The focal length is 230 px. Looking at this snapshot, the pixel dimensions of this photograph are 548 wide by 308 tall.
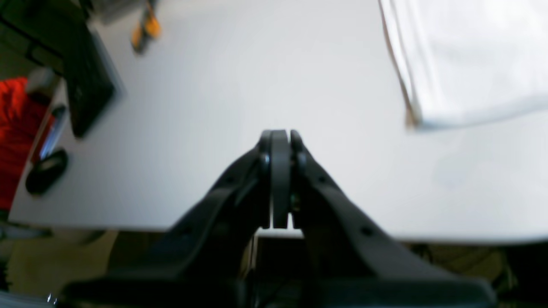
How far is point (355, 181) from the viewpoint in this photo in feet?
0.678

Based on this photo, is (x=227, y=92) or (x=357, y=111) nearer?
(x=357, y=111)

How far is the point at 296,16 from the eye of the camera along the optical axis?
322 millimetres

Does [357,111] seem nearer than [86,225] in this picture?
Yes

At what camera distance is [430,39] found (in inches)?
8.50

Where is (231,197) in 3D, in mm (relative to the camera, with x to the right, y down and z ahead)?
(-16, 14, 78)

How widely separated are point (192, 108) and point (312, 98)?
200 millimetres

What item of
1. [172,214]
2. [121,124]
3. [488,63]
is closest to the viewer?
[488,63]

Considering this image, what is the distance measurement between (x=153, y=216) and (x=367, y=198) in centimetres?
27.3

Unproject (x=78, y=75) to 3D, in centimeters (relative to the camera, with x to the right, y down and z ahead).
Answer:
(-50.8, -20.7, 58.3)

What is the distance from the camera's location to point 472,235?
15.4cm

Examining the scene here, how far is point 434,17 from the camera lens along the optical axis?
0.724 ft

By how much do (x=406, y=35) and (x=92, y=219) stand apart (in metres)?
0.510

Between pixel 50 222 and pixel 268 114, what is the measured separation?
1.632 ft

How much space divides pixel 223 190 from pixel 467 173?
18.0 centimetres

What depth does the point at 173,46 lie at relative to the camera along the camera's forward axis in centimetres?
46.7

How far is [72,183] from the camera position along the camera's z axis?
46.4 centimetres

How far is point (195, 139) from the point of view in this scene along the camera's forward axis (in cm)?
33.2

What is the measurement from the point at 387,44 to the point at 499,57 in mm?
92

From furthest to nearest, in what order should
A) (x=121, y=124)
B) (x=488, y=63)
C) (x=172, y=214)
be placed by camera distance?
(x=121, y=124)
(x=172, y=214)
(x=488, y=63)

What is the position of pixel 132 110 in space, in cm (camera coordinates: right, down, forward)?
(-28.3, -9.0, 44.9)

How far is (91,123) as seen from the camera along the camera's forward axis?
51.0 centimetres

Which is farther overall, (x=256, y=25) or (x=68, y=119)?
(x=68, y=119)
